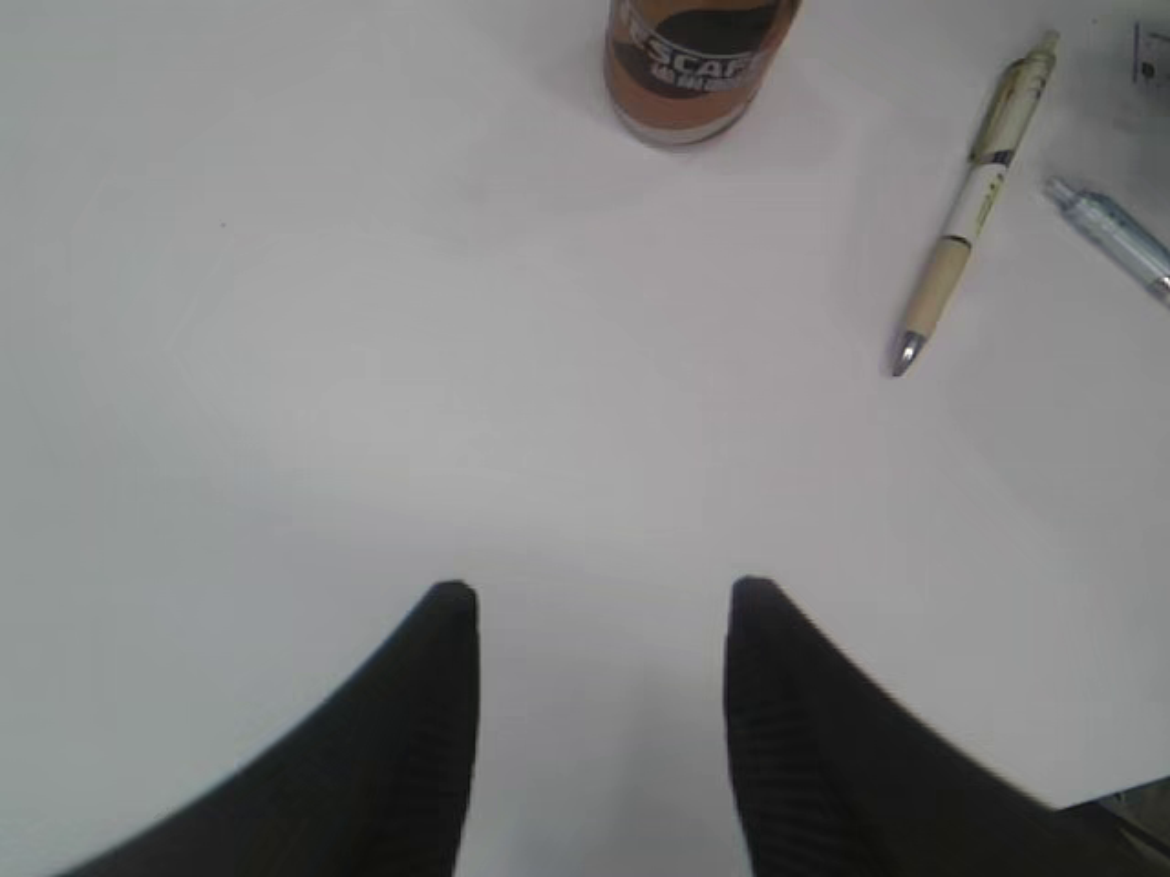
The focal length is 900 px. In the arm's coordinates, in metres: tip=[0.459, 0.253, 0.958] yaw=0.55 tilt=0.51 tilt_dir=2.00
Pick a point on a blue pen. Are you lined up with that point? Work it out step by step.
Blue pen: pixel (1119, 243)
Going straight down, the gripper lands at: (556, 574)
Gap right in the image ≈ 0.210 m
Gap up in the image ≈ 0.125 m
Image right, in the arm's axes = (cos(yaw), sin(yaw)) = (cos(0.55), sin(0.55)) = (0.853, 0.523)
Image up, in the arm's axes = (-sin(yaw), cos(yaw)) = (-0.523, 0.853)
Move = gap right × image right + gap up × image up = 0.210 × (0.853, 0.523) + 0.125 × (-0.523, 0.853) = (0.114, 0.216) m
Goal = tip + move = (0.459, 0.253) + (0.114, 0.216) = (0.573, 0.469) m
Distance to move = √(0.114² + 0.216²) = 0.244 m
Lined up (within 0.02 m)? 0.244 ≥ 0.02, so no
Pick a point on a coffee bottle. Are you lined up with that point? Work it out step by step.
Coffee bottle: pixel (695, 63)
Going straight down, the gripper lands at: (556, 574)
Gap right in the image ≈ 0.038 m
Gap up in the image ≈ 0.156 m
Image right, in the arm's axes = (cos(yaw), sin(yaw)) = (cos(0.55), sin(0.55)) = (0.853, 0.523)
Image up, in the arm's axes = (-sin(yaw), cos(yaw)) = (-0.523, 0.853)
Move = gap right × image right + gap up × image up = 0.038 × (0.853, 0.523) + 0.156 × (-0.523, 0.853) = (-0.049, 0.153) m
Goal = tip + move = (0.459, 0.253) + (-0.049, 0.153) = (0.410, 0.406) m
Distance to move = √((-0.049)² + 0.153²) = 0.161 m
Lined up (within 0.02 m)? 0.161 ≥ 0.02, so no
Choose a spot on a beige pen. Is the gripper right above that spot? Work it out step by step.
Beige pen: pixel (969, 192)
Going straight down, the gripper lands at: (556, 574)
Gap right in the image ≈ 0.152 m
Gap up in the image ≈ 0.143 m
Image right, in the arm's axes = (cos(yaw), sin(yaw)) = (cos(0.55), sin(0.55)) = (0.853, 0.523)
Image up, in the arm's axes = (-sin(yaw), cos(yaw)) = (-0.523, 0.853)
Move = gap right × image right + gap up × image up = 0.152 × (0.853, 0.523) + 0.143 × (-0.523, 0.853) = (0.055, 0.201) m
Goal = tip + move = (0.459, 0.253) + (0.055, 0.201) = (0.514, 0.454) m
Distance to move = √(0.055² + 0.201²) = 0.208 m
Lined up (within 0.02 m)? 0.208 ≥ 0.02, so no
